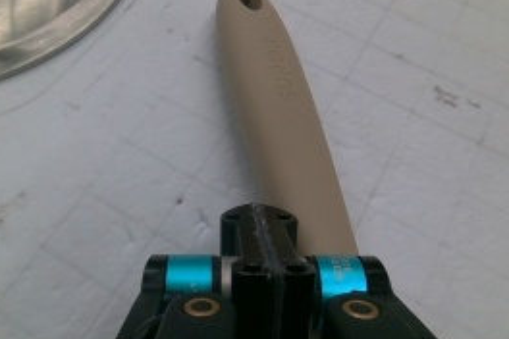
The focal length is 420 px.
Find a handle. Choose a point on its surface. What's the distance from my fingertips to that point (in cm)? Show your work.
Where the fingertips would meet: at (249, 249), depth ≈ 11.4 cm
Handle: at (267, 81), depth ≈ 10.4 cm
Forward = object depth - fingertip depth = 10.4 - 11.4 = -1.0 cm
Right of the fingertips ≈ 0.4 cm
Down from the fingertips ≈ -4.2 cm
Distance = √(forward² + right² + down²) = √((-1.0)² + 0.4² + (-4.2)²) = 4.3 cm
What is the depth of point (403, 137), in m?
0.133
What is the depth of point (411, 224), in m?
0.121
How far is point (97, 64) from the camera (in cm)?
14.0
